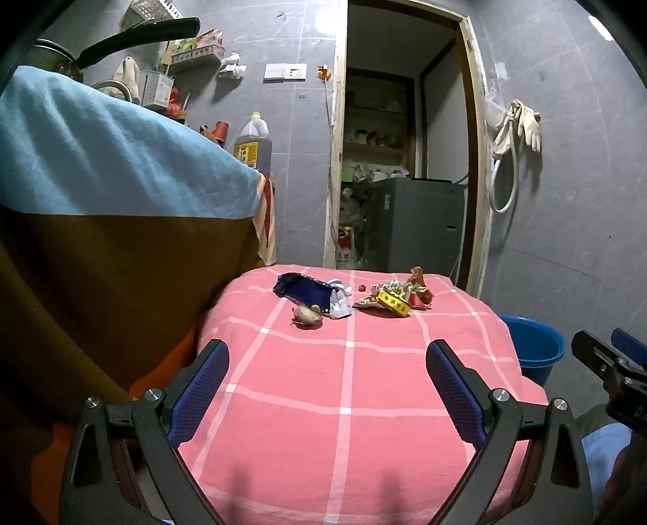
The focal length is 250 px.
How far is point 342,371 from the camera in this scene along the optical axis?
0.242 m

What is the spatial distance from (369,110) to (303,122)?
1536 millimetres

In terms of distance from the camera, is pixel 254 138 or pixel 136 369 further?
pixel 254 138

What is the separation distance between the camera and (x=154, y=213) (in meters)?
0.182

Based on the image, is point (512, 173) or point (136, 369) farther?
point (512, 173)

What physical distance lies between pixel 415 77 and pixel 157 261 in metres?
2.651

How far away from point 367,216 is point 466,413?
1.766 metres

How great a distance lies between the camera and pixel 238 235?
48.9cm

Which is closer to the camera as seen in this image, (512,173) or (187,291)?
(187,291)

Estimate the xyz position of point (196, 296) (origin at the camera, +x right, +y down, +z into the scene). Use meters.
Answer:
(-0.184, 0.035, 0.322)

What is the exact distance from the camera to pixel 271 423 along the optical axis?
170mm

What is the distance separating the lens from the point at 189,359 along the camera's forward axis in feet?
0.979

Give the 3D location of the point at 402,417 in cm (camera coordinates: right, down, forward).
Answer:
(6.7, 12.5, 18.0)

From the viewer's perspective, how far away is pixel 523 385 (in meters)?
0.230

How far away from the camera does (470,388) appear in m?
0.072

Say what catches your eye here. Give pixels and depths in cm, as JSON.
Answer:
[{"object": "garlic bulb", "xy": [307, 315], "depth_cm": 31.8}, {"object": "blue packet", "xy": [303, 292], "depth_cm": 37.0}]

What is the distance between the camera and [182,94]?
74.7 centimetres

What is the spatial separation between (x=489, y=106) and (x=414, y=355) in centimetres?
118.4
